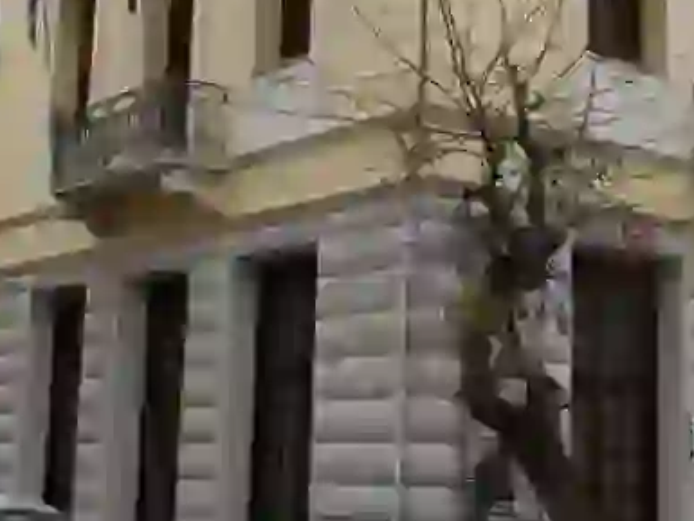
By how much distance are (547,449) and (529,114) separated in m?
2.74

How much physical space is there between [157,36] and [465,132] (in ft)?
20.2

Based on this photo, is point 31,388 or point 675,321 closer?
point 675,321

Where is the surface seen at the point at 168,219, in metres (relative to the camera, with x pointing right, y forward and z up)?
(-2.00, 19.48, 0.47)

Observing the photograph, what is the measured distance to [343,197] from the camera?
1673cm

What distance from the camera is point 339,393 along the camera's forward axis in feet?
54.0

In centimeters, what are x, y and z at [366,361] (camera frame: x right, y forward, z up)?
(19, 1628, -94)

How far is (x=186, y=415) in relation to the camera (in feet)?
61.0

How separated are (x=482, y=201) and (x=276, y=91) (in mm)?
4331

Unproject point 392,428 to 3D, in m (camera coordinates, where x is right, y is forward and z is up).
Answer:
(0.41, 15.89, -1.52)

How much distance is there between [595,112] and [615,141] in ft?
1.17

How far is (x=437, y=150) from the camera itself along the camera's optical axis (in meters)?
15.4

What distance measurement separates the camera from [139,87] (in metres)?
19.5

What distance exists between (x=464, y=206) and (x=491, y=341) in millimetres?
1681

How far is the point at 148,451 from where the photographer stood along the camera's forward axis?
66.4ft

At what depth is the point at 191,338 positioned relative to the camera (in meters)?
18.8

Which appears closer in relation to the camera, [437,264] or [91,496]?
[437,264]

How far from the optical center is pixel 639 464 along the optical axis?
17687 millimetres

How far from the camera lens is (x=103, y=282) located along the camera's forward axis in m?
20.8

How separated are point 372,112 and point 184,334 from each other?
14.5ft
